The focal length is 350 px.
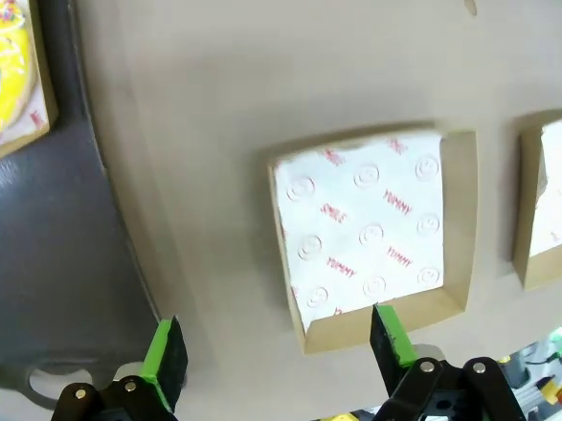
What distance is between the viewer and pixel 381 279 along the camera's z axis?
25.2cm

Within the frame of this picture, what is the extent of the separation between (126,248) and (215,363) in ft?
0.400

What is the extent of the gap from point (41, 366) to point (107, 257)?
0.546 feet

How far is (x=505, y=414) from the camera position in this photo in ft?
0.213

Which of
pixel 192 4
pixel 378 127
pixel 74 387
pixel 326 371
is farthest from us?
pixel 326 371

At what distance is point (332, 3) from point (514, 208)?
214 mm

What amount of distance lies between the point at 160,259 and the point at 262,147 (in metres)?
0.105

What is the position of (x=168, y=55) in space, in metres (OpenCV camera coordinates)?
(-0.067, -0.093, 0.186)

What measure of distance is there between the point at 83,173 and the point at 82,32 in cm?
9.3

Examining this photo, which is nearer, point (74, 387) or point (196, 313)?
point (74, 387)

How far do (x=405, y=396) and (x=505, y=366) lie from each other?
1.968ft

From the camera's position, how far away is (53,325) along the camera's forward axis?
23.9 centimetres

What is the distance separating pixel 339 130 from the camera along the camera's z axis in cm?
21.1

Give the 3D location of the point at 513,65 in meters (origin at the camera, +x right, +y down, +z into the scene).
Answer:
(0.176, -0.110, 0.204)

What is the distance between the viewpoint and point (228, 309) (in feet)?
0.813

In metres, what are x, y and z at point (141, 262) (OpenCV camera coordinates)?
(-0.099, 0.037, 0.230)

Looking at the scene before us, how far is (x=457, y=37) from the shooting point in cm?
19.6

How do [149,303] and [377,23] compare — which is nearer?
[377,23]

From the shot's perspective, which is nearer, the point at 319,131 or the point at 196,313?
the point at 319,131

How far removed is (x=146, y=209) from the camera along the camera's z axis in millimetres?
217

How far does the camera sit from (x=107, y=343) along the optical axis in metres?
0.248

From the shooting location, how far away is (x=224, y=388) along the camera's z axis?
0.278 m

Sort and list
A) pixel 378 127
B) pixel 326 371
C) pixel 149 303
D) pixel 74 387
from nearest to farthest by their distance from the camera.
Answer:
1. pixel 74 387
2. pixel 378 127
3. pixel 149 303
4. pixel 326 371
